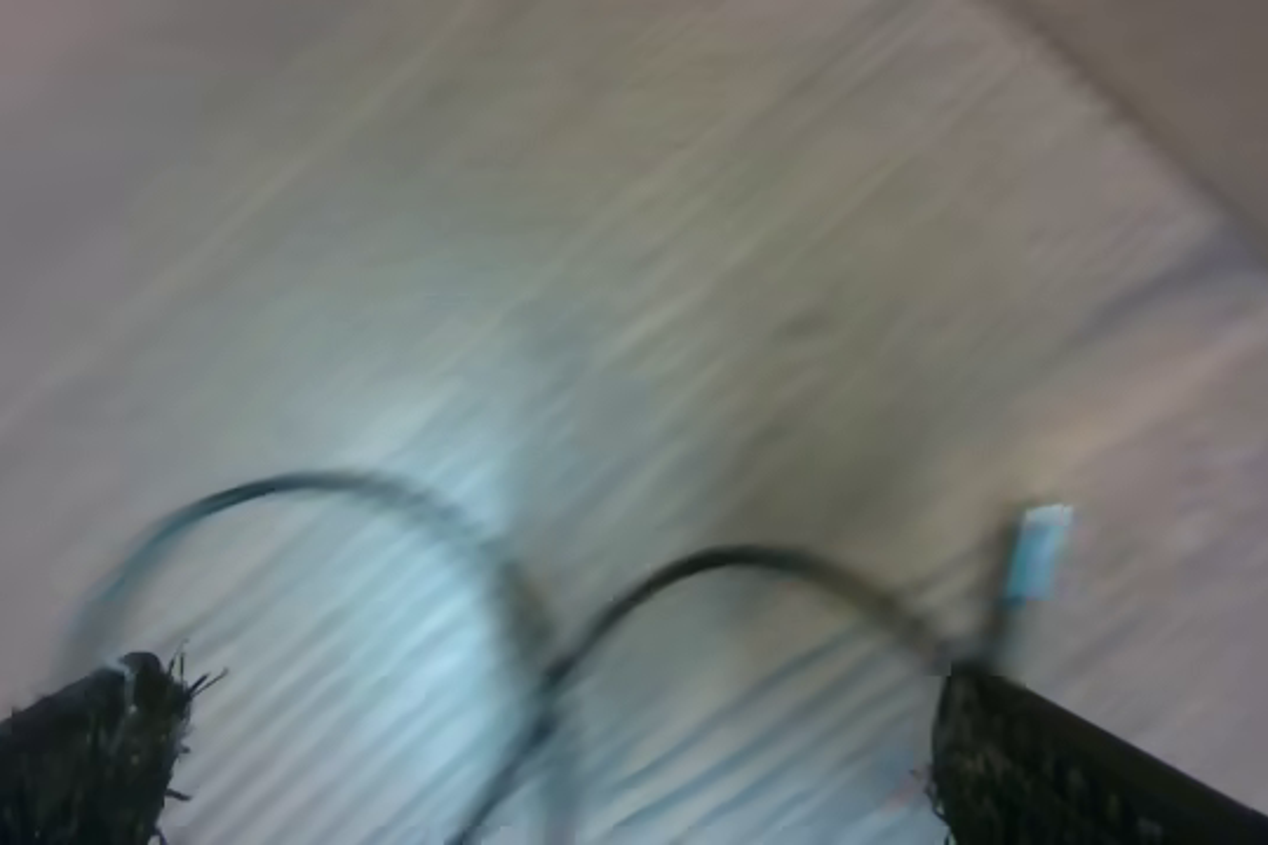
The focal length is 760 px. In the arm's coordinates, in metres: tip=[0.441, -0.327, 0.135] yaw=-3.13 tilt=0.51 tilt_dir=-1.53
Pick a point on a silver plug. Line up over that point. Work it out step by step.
Silver plug: pixel (1036, 557)
Where the gripper would land: (577, 571)
Offset right in the picture: about 0.138 m
Offset up in the picture: about 0.005 m
Picture right, in the arm's axes = (cos(yaw), sin(yaw)) = (cos(-3.13), sin(-3.13)) = (-1.000, -0.012)
Picture up, in the arm's axes = (-sin(yaw), cos(yaw)) = (0.012, -1.000)
Move = offset right * picture right + offset up * picture up = 0.138 * (-1.000, -0.012) + 0.005 * (0.012, -1.000) = (-0.138, -0.007) m
New position = tip + move = (0.441, -0.327) + (-0.138, -0.007) = (0.303, -0.334) m
Distance to move = sqrt((-0.138)^2 + (-0.007)^2) = 0.138 m
Already lined up (within 0.02 m)? 0.138 >= 0.02, so no
